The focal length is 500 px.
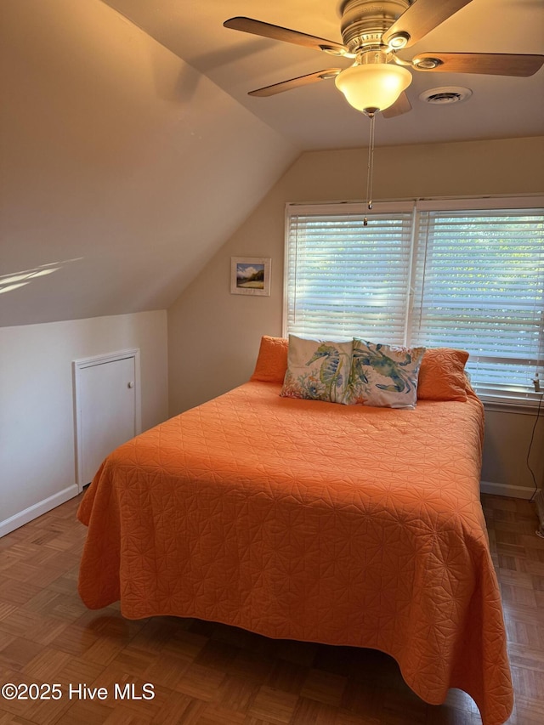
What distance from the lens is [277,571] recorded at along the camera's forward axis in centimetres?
173

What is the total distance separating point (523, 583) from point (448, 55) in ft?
7.38

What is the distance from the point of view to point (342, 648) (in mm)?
1938

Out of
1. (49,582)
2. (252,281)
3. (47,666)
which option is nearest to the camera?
(47,666)

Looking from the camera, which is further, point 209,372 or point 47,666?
point 209,372

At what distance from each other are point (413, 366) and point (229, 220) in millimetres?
1665

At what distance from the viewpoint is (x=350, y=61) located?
208 cm

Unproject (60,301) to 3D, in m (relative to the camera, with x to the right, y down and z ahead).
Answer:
(-1.17, -0.34, 2.78)

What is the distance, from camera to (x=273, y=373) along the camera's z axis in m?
3.27

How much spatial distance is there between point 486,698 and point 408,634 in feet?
0.86

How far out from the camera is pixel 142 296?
3520 mm

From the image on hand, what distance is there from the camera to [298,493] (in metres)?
1.71

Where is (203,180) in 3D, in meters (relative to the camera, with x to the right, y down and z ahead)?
(-0.40, -1.05, 2.89)

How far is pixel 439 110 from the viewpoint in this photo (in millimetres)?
2617

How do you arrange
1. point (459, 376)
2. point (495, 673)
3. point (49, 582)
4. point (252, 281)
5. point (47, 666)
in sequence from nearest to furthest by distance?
1. point (495, 673)
2. point (47, 666)
3. point (49, 582)
4. point (459, 376)
5. point (252, 281)

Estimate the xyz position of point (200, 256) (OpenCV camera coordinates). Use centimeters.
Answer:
(-53, -78, 369)

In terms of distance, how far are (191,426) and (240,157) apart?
168cm

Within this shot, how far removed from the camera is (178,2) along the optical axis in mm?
1623

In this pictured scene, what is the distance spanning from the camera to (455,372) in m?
2.96

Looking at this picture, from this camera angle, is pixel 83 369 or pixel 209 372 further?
pixel 209 372

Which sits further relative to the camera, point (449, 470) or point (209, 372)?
point (209, 372)

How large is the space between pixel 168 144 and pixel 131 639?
216 cm

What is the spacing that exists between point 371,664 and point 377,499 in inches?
28.0
